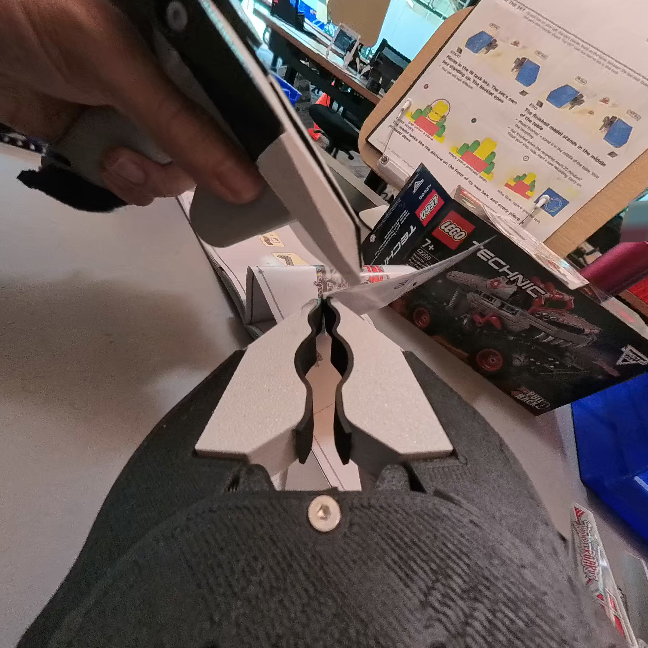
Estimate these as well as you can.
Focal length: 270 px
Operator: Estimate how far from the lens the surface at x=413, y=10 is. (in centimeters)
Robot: In camera coordinates, the surface at x=413, y=10 has a depth of 413.4 centimeters.
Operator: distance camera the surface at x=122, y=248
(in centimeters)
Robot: The camera sees the surface at x=122, y=248 at a depth of 22.9 centimeters.
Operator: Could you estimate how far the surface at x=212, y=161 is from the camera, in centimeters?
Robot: The camera is separated from the surface at x=212, y=161 by 9.8 centimeters.
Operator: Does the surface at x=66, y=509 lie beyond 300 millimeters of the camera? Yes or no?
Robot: No.
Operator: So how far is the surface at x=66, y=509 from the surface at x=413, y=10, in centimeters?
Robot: The distance of the surface at x=66, y=509 from the surface at x=413, y=10 is about 646.2 centimeters.
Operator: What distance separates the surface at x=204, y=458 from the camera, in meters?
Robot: From where the picture was taken, the surface at x=204, y=458 is about 0.062 meters away.
